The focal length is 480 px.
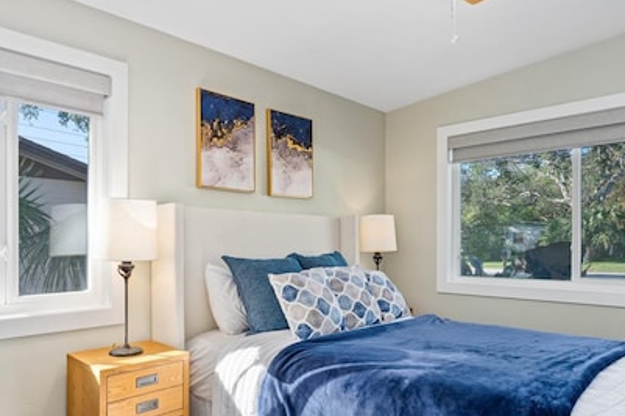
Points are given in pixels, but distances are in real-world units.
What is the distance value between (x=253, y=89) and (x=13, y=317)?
221cm

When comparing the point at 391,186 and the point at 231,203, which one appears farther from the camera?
the point at 391,186

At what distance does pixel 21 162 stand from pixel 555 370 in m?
2.62

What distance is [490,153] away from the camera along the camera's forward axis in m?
4.22

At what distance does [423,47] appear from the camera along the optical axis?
3641mm

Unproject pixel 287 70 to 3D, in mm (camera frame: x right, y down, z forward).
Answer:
(-206, -1018, 3741)

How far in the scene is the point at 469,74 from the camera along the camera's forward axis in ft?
13.7

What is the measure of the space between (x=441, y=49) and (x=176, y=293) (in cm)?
255

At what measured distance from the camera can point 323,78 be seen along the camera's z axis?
397cm

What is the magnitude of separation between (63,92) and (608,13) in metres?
3.37

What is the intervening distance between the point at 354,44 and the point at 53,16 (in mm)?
1908

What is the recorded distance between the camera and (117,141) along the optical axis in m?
2.66

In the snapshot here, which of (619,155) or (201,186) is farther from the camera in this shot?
(619,155)

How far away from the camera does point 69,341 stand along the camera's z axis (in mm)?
2372

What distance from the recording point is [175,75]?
3033 millimetres

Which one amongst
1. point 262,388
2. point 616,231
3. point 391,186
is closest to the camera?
point 262,388

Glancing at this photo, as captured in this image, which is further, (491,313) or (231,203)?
(491,313)

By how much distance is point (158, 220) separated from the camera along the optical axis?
2760mm

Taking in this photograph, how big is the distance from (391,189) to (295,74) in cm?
157

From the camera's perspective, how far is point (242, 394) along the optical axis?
7.25ft

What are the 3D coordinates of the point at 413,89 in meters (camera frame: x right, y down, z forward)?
(0.84, -1.00, 4.39)

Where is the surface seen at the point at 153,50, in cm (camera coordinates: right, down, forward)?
(-97, -94, 292)

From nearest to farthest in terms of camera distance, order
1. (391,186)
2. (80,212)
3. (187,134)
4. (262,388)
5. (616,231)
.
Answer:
(262,388), (80,212), (187,134), (616,231), (391,186)
